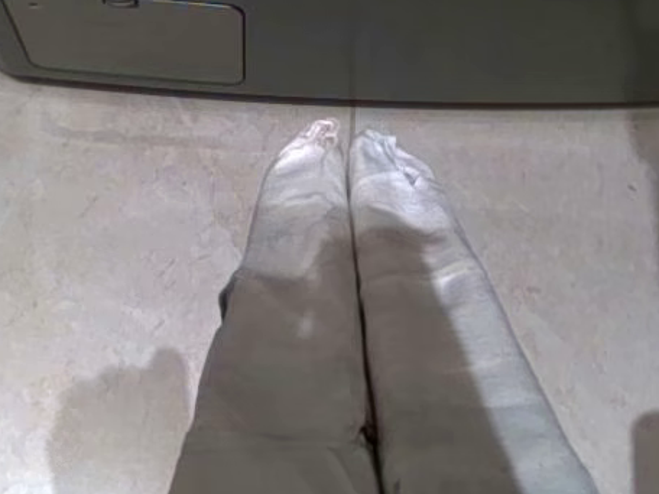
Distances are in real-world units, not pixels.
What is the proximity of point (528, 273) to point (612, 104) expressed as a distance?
5.89 inches

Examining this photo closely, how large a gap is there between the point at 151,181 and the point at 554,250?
30.8cm

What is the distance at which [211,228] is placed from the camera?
2.351 feet

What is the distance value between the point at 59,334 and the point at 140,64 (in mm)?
205

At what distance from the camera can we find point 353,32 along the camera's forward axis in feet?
2.088

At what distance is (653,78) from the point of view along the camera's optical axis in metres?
0.715

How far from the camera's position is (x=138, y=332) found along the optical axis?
68.9cm

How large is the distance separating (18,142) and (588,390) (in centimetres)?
46.3

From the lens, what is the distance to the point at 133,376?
680 millimetres

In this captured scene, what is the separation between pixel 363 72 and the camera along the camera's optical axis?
0.691 meters

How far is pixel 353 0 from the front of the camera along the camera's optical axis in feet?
1.970

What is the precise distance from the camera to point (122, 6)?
61.5cm

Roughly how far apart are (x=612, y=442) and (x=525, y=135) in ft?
0.786

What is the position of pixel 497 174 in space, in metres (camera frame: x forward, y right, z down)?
(0.746, 0.128, -0.058)

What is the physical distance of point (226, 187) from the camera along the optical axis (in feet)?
2.389

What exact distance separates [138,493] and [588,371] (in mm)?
330

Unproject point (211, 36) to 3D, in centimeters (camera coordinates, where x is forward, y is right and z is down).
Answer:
(64.4, -8.1, -14.4)

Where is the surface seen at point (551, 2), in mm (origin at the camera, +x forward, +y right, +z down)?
(605, 137, -154)
